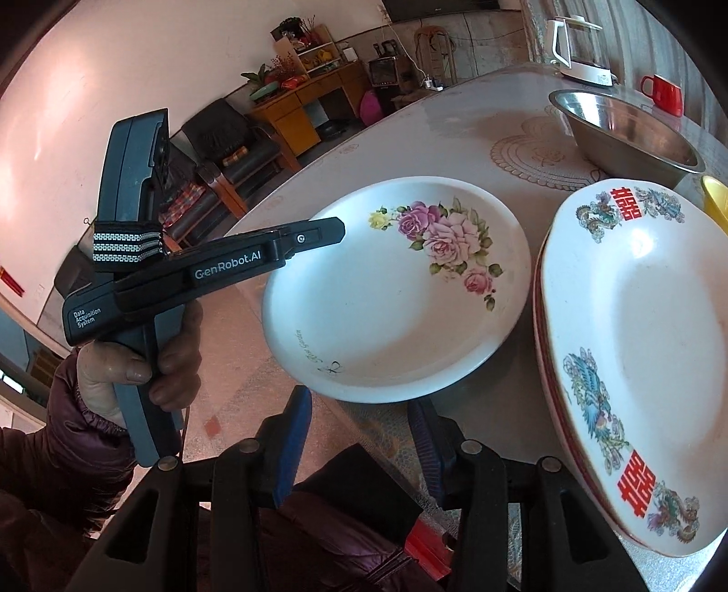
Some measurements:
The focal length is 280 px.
1. Give the depth of the point at (236, 313) relative to the camera. A rough figure will do. Spell it out.
One hundred fifty-two centimetres.
2. I need the depth offset of the point at (189, 312) relative to the point at (552, 335), please. A rough figure will do. Spell it out.
Seven centimetres.
3. Tell me which of the point at (364, 540) and the point at (455, 332) is more distant from the lens.
The point at (364, 540).
